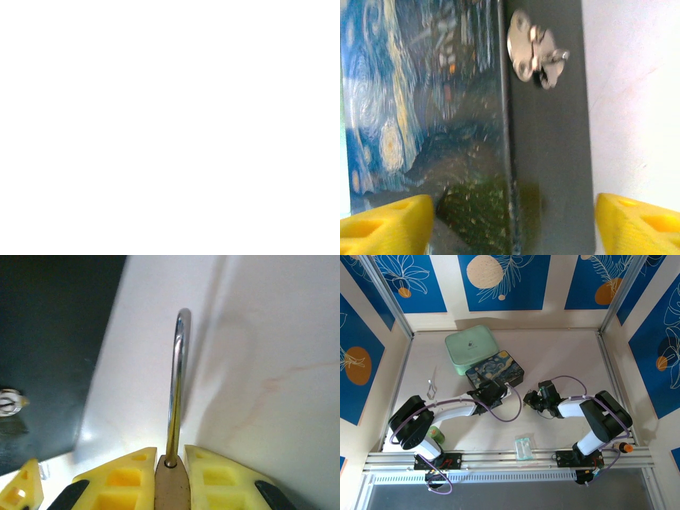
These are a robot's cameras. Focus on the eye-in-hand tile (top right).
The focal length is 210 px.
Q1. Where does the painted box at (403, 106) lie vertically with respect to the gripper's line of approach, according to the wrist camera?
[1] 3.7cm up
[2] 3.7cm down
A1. [1]

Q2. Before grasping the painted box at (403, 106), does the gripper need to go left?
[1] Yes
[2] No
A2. [1]

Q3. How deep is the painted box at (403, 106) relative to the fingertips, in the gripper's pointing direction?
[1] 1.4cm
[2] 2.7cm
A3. [2]

